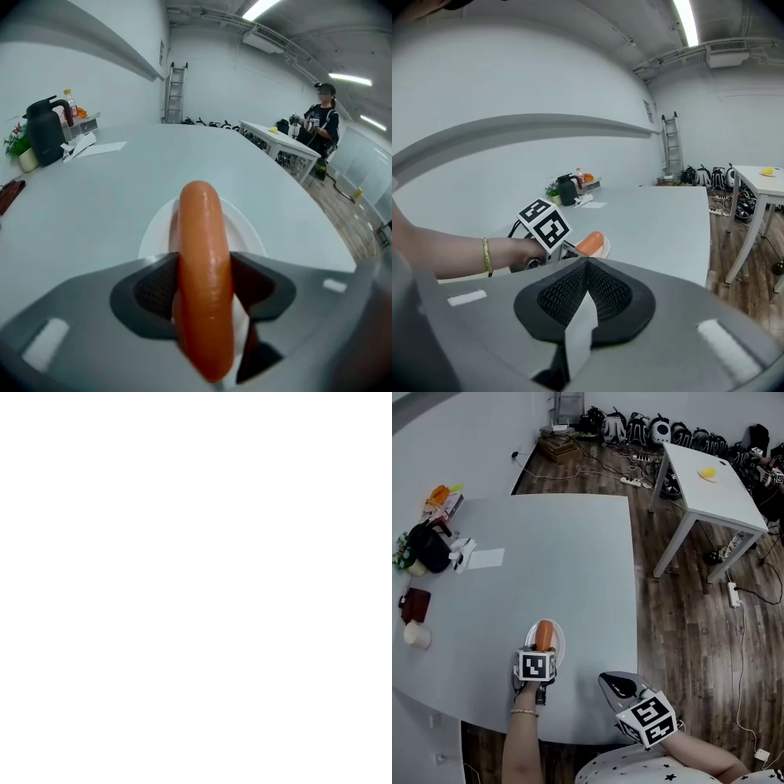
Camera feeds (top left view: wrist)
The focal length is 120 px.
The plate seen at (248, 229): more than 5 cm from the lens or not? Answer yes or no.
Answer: yes
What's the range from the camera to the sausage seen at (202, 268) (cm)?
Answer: about 7 cm
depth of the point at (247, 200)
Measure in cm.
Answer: about 18 cm
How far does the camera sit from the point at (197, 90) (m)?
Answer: about 2.22 m
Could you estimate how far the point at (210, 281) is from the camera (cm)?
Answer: about 7 cm
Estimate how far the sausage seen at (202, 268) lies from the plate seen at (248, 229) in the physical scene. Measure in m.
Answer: about 0.08 m
